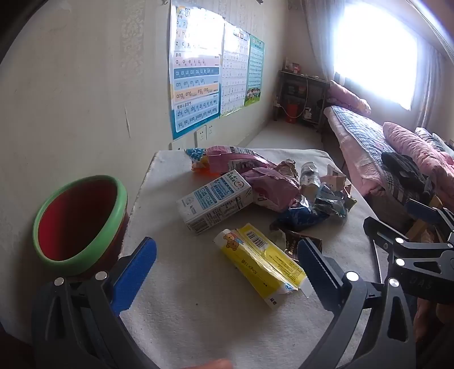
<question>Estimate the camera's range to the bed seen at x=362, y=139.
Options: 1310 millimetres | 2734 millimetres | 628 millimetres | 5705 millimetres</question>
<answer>628 millimetres</answer>
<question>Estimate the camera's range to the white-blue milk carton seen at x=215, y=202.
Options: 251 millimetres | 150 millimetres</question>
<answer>251 millimetres</answer>
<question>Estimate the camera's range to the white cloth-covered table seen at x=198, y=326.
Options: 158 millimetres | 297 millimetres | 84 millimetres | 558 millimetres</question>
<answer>158 millimetres</answer>
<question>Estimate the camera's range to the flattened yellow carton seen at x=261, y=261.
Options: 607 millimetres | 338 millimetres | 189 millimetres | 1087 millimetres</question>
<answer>189 millimetres</answer>
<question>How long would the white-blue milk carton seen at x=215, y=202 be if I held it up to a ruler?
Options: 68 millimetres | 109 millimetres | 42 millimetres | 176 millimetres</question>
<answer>109 millimetres</answer>
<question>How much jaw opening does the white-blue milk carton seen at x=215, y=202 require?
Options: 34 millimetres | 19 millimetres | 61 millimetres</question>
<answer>61 millimetres</answer>
